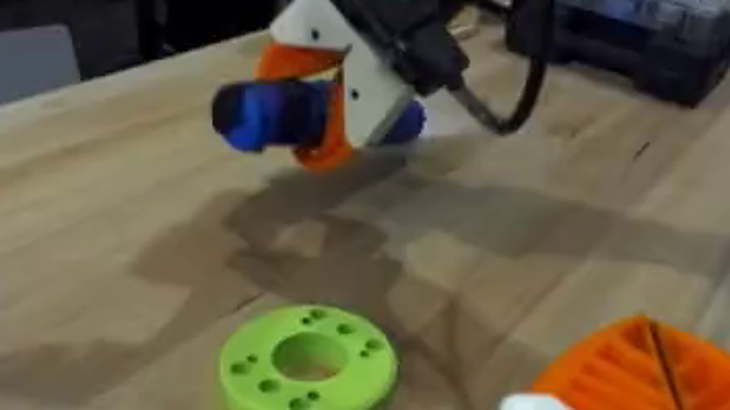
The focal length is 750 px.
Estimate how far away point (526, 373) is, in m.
0.42
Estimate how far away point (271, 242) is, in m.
0.49
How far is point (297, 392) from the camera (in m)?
0.36
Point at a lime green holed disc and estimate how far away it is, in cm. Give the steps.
Location: (310, 365)
Opposite edges: (219, 374), (396, 374)
Apparent size = 396 − 219 = 177 px
Real size ≈ 8.6 cm
Depth = focal length × real size ÷ apparent size = 750 × 8.6 ÷ 177 = 36.4 cm
